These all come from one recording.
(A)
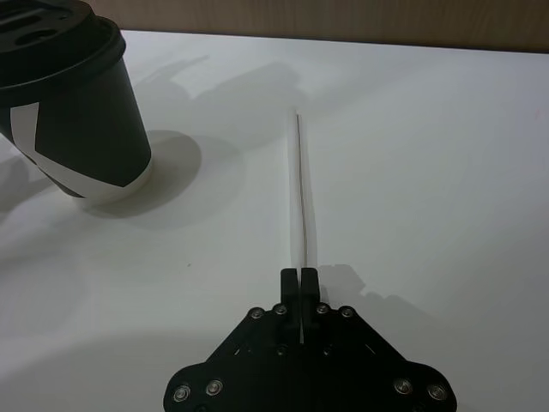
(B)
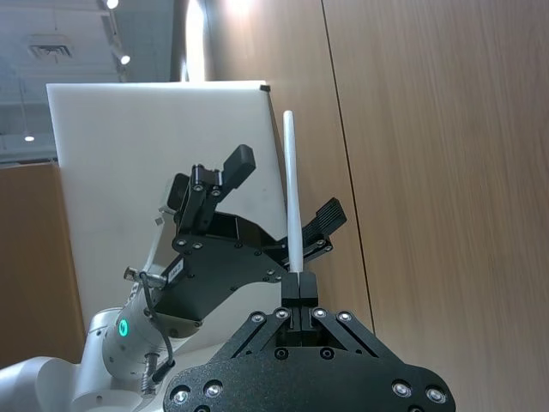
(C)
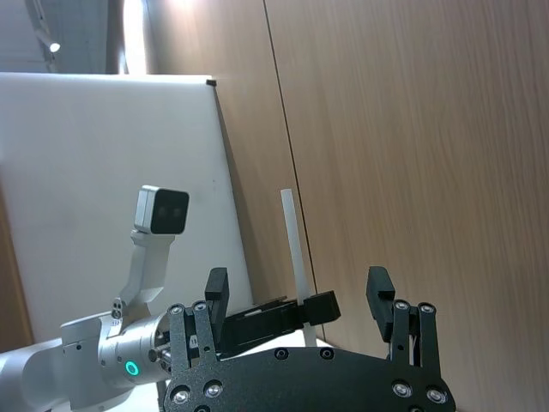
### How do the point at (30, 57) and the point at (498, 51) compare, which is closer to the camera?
The point at (498, 51)

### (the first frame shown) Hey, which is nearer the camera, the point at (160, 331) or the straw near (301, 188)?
The point at (160, 331)

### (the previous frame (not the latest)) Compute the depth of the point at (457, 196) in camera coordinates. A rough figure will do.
Approximately 40 cm

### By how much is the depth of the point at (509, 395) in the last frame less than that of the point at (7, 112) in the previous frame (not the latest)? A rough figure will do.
301 cm

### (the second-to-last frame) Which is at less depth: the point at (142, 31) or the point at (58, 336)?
The point at (58, 336)

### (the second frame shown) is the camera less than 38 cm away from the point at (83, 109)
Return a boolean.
False

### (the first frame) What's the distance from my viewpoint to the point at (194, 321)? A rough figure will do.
Approximately 17 cm

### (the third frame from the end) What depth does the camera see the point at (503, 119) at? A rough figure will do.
Approximately 26 cm

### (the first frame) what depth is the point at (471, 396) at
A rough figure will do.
Approximately 14 cm

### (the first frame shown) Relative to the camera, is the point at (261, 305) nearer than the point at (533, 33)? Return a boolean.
True

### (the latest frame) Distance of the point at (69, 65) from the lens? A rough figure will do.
Approximately 315 cm

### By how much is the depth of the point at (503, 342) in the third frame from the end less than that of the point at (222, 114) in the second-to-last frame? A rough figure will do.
74 cm

